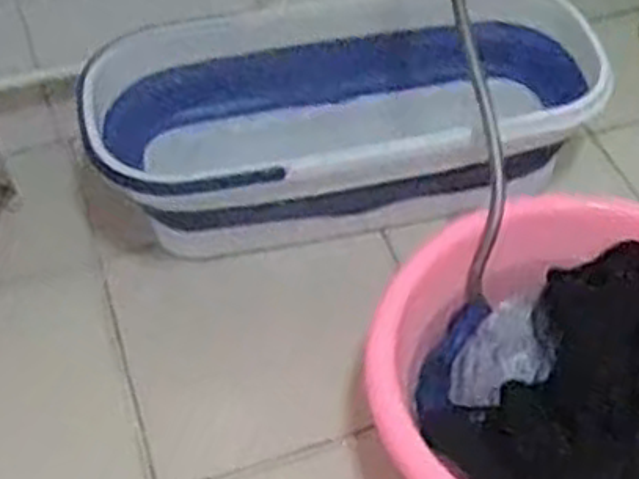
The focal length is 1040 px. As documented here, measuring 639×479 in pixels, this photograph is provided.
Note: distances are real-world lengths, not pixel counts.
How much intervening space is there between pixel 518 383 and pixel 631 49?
667 millimetres

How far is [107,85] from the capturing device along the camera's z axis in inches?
43.57

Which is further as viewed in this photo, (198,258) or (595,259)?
(198,258)

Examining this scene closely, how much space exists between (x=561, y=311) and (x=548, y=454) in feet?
0.458

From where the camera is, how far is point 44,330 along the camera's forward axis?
1.096 metres

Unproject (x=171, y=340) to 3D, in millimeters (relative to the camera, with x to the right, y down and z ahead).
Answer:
(-152, 104, 1106)

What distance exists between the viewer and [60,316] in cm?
110.5

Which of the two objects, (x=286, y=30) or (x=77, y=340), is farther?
(x=286, y=30)

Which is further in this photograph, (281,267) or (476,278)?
(281,267)

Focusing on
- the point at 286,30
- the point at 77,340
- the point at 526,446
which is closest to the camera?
the point at 526,446

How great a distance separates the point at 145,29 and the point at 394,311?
448mm

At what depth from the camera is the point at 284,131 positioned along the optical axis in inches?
47.39

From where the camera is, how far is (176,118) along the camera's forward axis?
1.156m

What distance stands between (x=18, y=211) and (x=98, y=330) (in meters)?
0.167

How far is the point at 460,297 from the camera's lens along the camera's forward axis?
3.235 ft

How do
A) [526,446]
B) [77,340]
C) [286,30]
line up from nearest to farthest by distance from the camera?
[526,446]
[77,340]
[286,30]

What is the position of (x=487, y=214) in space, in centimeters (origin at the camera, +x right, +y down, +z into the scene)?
(16.0, -2.4, 98.6)

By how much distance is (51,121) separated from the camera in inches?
46.39

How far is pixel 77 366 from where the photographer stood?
1.074 meters

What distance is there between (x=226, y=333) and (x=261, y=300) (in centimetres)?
5.1

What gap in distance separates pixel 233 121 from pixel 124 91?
5.01 inches

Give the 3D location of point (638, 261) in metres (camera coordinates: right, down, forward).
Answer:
(0.303, 0.021, 0.971)

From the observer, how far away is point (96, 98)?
1090 mm
